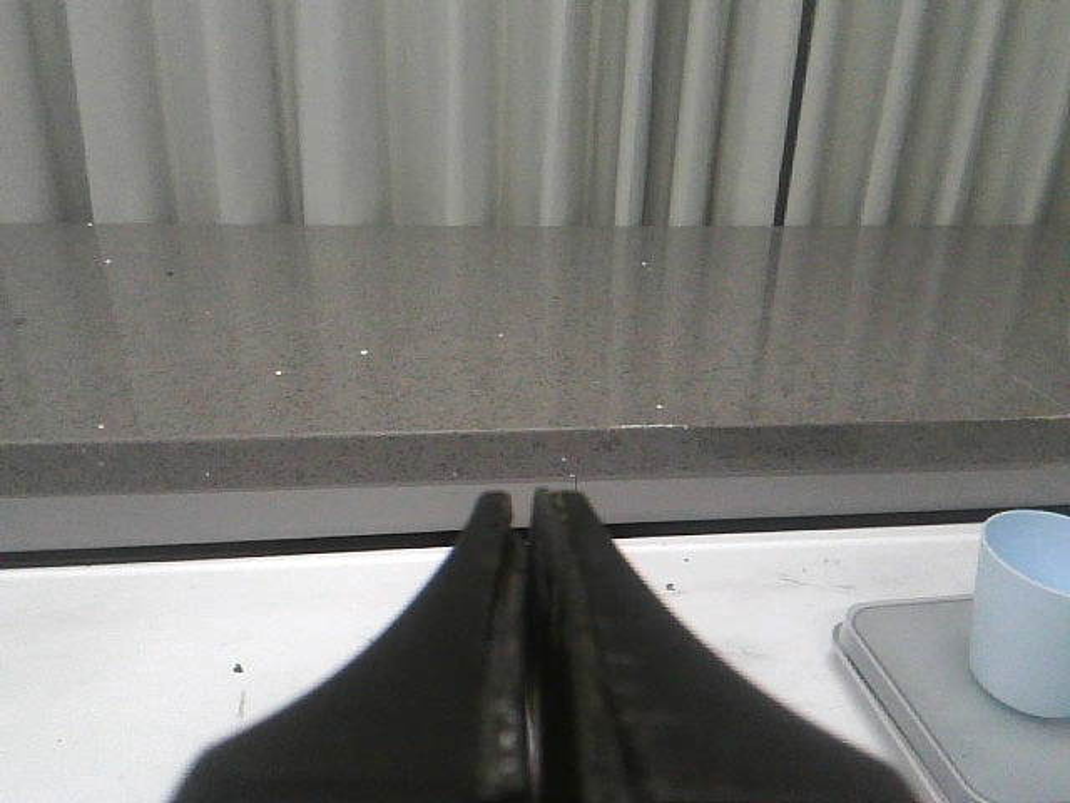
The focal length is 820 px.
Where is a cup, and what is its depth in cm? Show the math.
Position in the image: (1020, 628)
Endpoints: (1019, 511), (1019, 710)
Span in pixels = 710 - 511 = 199 px
Real span ≈ 9.9 cm
Depth = focal length × real span / span in pixels = 820 × 9.9 / 199 = 40.8 cm
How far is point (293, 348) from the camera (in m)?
0.720
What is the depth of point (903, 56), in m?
1.184
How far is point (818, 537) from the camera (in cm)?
63.2
